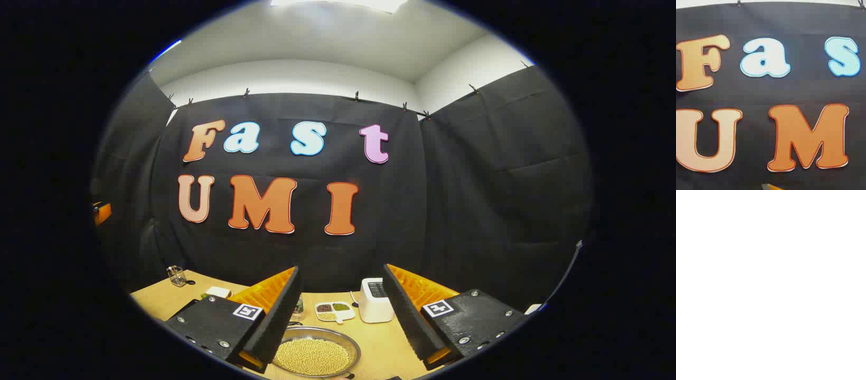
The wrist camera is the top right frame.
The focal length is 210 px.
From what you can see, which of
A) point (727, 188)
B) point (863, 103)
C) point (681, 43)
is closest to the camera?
point (727, 188)

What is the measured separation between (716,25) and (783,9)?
0.428 metres

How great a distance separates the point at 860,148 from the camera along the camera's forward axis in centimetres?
85.0

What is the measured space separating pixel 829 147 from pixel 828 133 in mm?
71

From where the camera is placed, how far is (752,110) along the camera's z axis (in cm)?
89.7

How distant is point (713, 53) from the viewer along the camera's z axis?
102.8 centimetres

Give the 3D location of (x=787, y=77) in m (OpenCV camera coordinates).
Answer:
(0.083, -0.096, 0.964)

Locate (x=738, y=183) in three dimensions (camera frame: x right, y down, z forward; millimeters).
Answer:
(-116, 425, 780)

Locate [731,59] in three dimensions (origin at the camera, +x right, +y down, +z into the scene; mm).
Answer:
(-196, -205, 1007)

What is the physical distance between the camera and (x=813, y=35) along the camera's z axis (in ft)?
3.500

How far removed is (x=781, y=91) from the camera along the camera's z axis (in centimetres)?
93.5

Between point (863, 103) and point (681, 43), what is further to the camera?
point (681, 43)

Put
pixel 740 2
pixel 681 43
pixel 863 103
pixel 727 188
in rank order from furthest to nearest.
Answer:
pixel 740 2 > pixel 681 43 > pixel 863 103 > pixel 727 188

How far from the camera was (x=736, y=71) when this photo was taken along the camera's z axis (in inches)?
38.49

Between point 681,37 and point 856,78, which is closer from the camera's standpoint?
point 856,78

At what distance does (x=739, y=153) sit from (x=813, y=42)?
28.98 inches

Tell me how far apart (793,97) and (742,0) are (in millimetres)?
814

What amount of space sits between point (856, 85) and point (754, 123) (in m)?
0.541

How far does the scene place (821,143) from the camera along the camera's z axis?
0.844 m

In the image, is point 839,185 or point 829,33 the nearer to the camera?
point 839,185

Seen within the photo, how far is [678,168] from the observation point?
78.8 centimetres

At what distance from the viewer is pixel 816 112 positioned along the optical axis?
2.936ft

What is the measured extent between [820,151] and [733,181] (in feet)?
1.304
